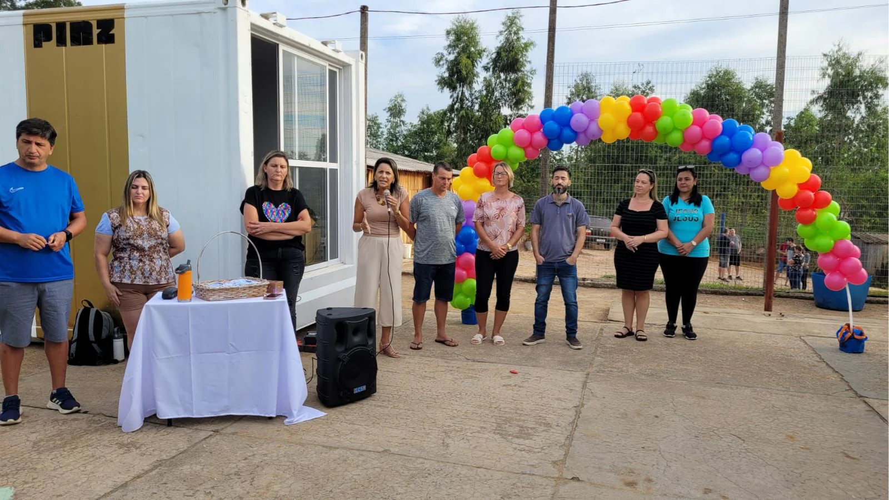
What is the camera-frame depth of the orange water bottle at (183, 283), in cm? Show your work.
Opposite edges: (187, 260), (189, 301)
Actual size parallel to the image plane ≈ 23.7 cm
Size in the image = √((189 − 187)² + (301 − 260)²) = 41 px
Focal length ≈ 620 px
Distance from the camera = focal length × actual size ÷ size in the image = 620 × 23.7 ÷ 41 = 358.4 cm
